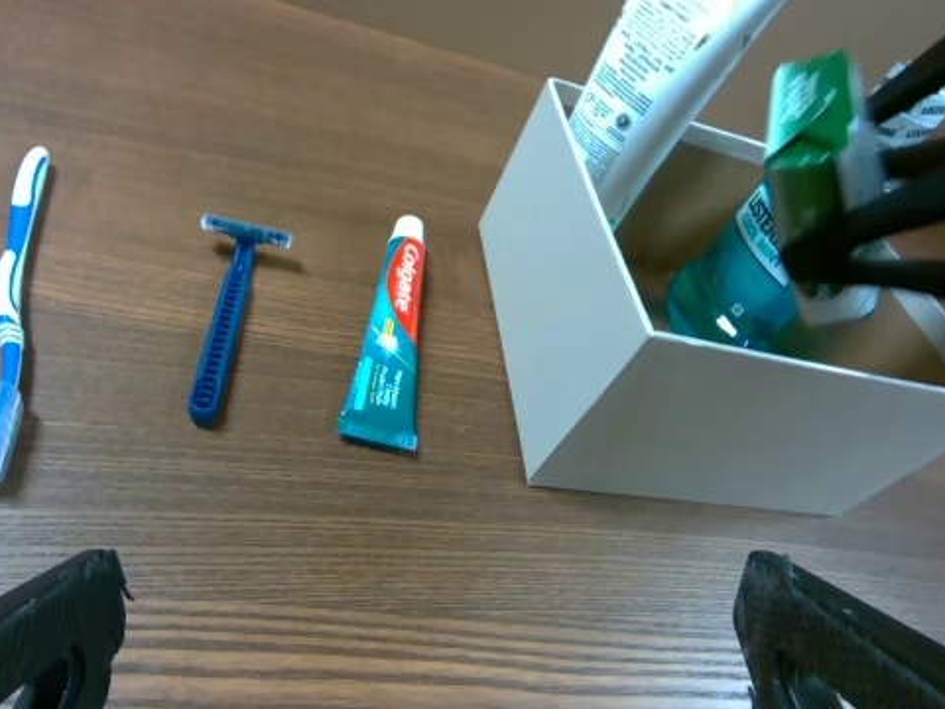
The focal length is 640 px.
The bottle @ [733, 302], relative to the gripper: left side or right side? Right!
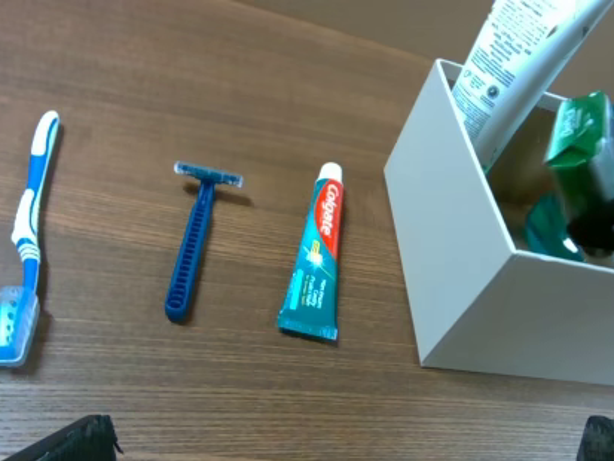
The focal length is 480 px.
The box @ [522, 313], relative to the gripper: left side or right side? Right!
